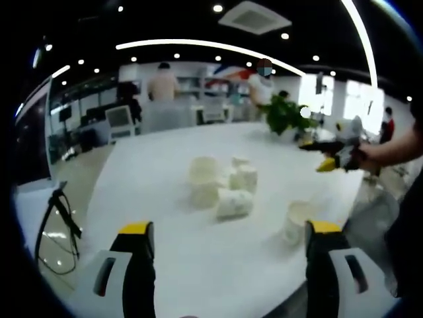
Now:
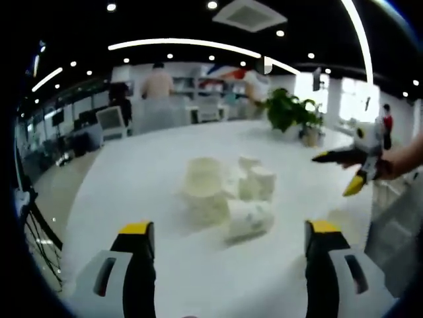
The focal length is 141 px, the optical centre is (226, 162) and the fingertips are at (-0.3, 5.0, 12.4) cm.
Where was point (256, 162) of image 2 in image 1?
[245, 162]
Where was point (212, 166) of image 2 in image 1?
[210, 164]
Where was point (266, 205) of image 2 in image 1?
[247, 194]
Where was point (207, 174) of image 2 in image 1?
[206, 170]
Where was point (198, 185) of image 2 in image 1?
[199, 177]
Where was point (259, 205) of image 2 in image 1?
[242, 193]
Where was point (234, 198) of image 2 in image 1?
[224, 187]
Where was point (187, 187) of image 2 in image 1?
[190, 179]
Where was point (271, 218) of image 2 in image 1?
[250, 204]
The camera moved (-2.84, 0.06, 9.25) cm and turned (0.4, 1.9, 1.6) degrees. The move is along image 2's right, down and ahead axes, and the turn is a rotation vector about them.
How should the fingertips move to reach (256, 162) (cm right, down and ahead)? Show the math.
Match in image 1: (245, 162)
Lens distortion: small
With the camera's turn undone = (245, 162) rotated by (-0.4, -1.9, -1.6) degrees = (240, 163)
Disparity in x = 240 - 256 = -16 px
Pixels from centre = 240 - 226 = 14 px
Depth = (focal length × move right - pixels from centre × move ahead) / disparity = (141 × (-2.84) - 14 × 9.25) / (-16) = (-400.44 - 129.5) / (-16) = -529.94 / (-16) = 33.1 cm
Right of the camera ≈ 7.3 cm
Down from the camera ≈ 0.0 cm
From the fingertips = (right, down, depth) - fingertips = (7.3, 0.0, 33.1) - (-0.3, 5.0, 12.4) = (7.6, -5.0, 20.7) cm
Is that point where the fingertips would close? no
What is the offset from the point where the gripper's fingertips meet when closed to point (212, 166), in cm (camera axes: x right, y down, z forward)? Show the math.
Match in image 1: (210, 164)
Lens distortion: small
With the camera's turn undone = (210, 164) rotated by (-0.4, -1.9, -1.6) degrees = (205, 166)
Disparity in x = 205 - 212 = -7 px, too small to triangulate
Depth by eye ≈ 30.5 cm
Right of the camera = (x - centre x) × depth / focal length = (212 - 226) × 30.5 / 141 = -3.0 cm
Down from the camera = (y - centre y) × depth / focal length = (166 - 162) × 30.5 / 141 = 0.9 cm
From the fingertips = (right, down, depth) - fingertips = (-3.0, 0.9, 30.5) - (-0.3, 5.0, 12.4) = (-2.7, -4.1, 18.1) cm
Is that point where the fingertips would close? no
